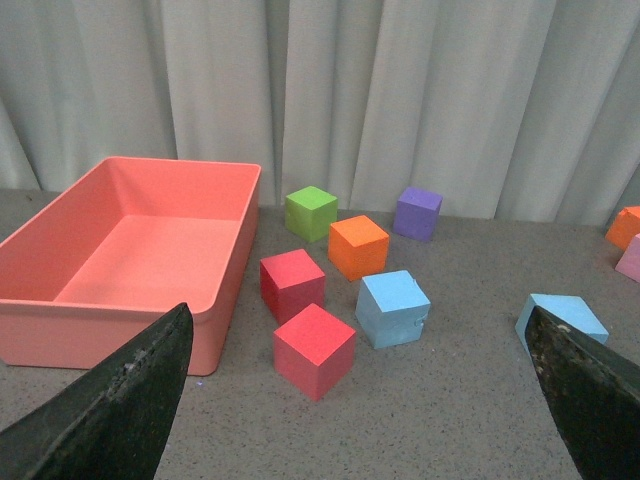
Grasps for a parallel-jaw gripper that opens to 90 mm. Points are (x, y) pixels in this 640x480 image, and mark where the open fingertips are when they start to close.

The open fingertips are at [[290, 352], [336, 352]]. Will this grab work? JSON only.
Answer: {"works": false, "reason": "too_narrow"}

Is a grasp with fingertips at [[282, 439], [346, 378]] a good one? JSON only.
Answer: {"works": false, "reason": "slips"}

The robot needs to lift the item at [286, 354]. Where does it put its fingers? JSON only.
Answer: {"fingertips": [[269, 352], [356, 352]]}

